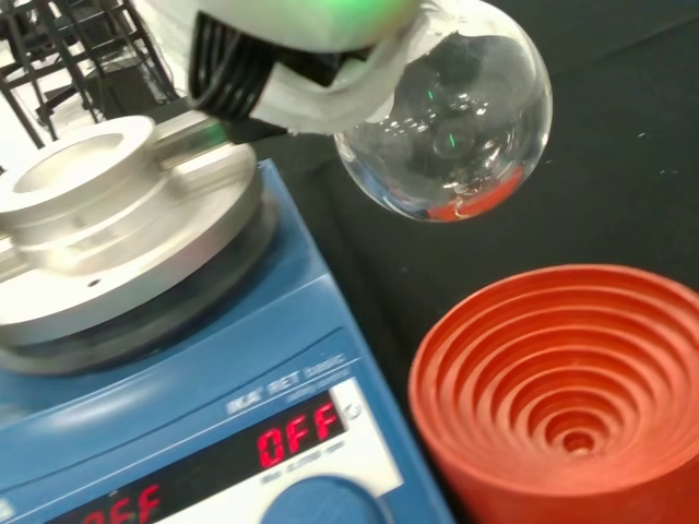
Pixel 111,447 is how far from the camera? Approx. 9.0 in
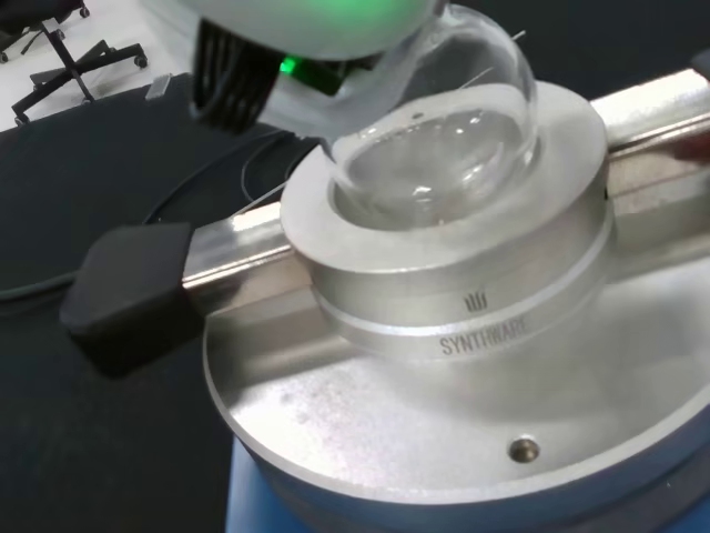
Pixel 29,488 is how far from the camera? Approx. 12.3 in
